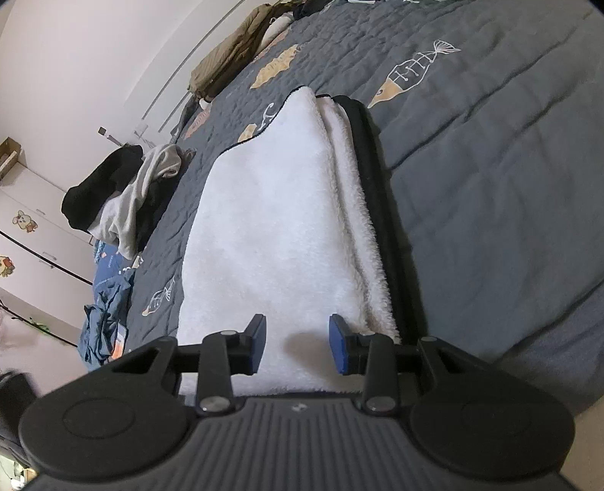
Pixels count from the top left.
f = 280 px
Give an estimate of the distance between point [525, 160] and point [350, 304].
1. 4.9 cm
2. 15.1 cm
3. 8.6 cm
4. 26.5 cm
2.
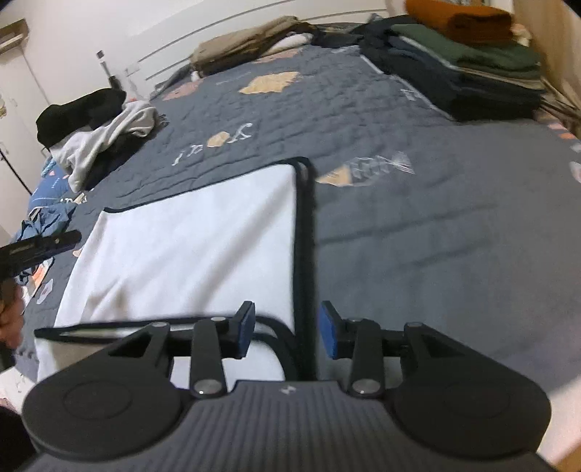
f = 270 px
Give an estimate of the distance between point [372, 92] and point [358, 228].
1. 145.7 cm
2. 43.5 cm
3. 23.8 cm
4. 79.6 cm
2.
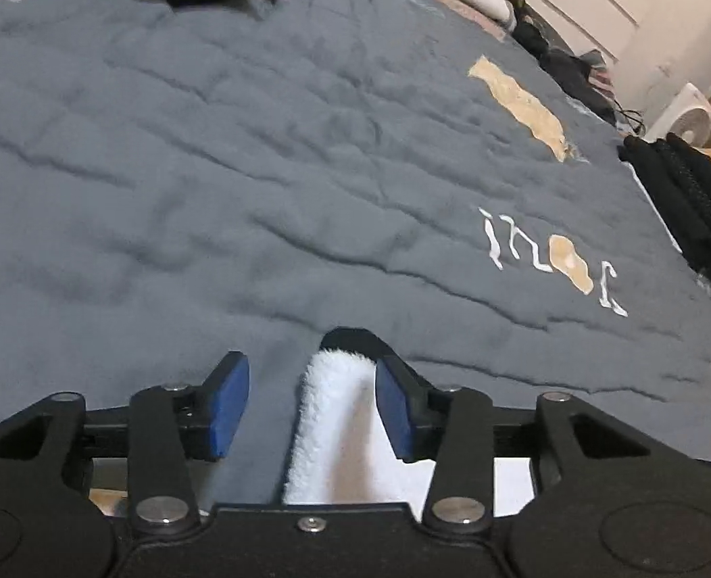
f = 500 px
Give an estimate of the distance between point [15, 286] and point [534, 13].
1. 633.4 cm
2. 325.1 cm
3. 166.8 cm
3.
